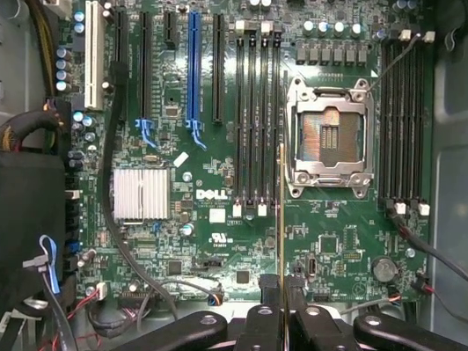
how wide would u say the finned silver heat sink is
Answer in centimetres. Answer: 4.7
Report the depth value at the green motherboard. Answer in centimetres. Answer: 29.9
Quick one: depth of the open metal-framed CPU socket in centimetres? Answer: 29.8
